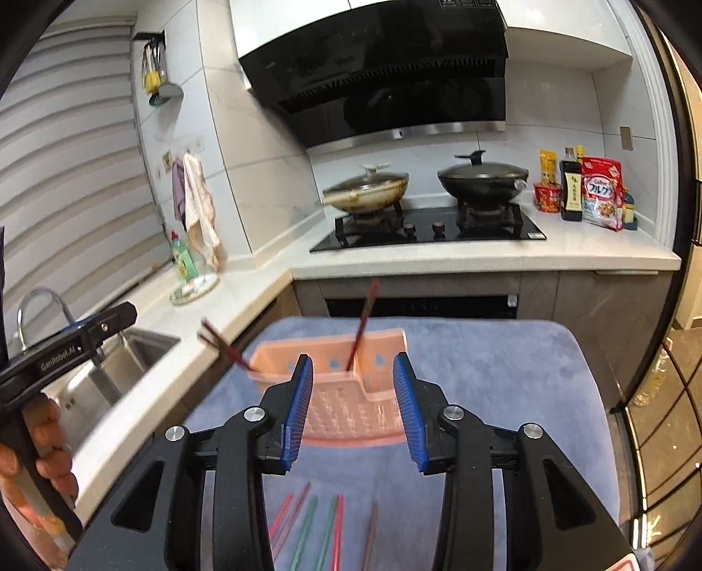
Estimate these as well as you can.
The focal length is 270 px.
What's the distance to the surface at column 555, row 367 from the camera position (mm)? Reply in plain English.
Approximately 352 mm.
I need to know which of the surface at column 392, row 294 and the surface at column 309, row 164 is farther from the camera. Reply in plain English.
the surface at column 309, row 164
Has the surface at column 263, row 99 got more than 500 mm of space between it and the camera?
yes
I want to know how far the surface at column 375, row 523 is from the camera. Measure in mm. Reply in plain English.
234 mm from the camera.
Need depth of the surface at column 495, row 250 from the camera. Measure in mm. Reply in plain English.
I'd say 643 mm.
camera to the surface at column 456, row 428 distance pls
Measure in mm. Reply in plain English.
Close to 69 mm.
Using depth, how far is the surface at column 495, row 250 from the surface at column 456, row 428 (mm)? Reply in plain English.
Just about 688 mm.
